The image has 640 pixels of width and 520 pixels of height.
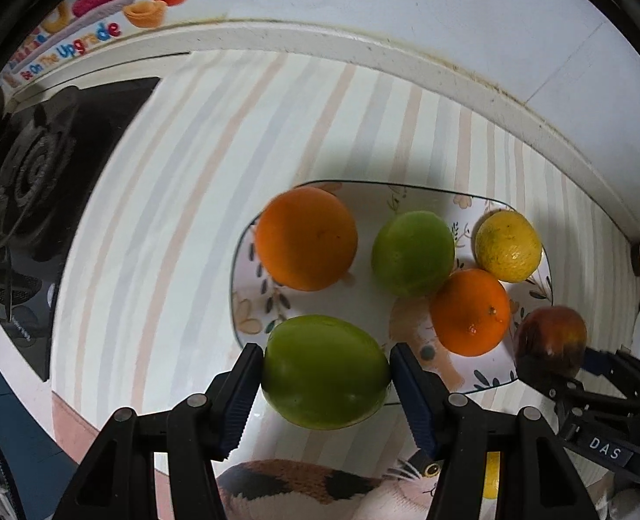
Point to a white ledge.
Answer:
(366,46)

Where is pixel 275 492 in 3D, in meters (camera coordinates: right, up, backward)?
(-0.040, -0.199, -0.164)

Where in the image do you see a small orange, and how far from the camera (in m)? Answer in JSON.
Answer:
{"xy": [469, 312], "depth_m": 0.149}

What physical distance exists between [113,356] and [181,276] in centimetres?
10.8

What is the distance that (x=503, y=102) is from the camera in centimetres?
21.5

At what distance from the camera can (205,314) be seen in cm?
19.4

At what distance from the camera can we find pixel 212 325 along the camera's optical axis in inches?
7.56

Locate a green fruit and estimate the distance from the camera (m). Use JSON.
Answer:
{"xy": [326, 373], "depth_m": 0.092}

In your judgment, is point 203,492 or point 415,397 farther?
point 415,397

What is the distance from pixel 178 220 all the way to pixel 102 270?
0.319 ft

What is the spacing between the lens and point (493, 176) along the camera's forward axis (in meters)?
0.233

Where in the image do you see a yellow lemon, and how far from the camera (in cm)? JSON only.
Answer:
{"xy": [508, 245], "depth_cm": 15.9}

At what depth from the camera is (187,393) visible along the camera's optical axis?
0.589 feet

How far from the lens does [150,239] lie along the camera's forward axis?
0.203 meters

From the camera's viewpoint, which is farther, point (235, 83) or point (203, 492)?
point (235, 83)

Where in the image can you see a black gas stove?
[40,174]

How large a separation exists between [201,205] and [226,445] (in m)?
0.196

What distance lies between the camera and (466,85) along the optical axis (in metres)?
0.220

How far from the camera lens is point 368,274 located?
0.649 feet

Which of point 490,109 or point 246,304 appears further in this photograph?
point 490,109

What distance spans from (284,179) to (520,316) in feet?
0.808

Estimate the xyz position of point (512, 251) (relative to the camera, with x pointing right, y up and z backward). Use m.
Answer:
(0.139, 0.009, -0.158)

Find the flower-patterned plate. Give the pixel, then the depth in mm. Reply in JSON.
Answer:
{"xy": [252, 304], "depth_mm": 177}
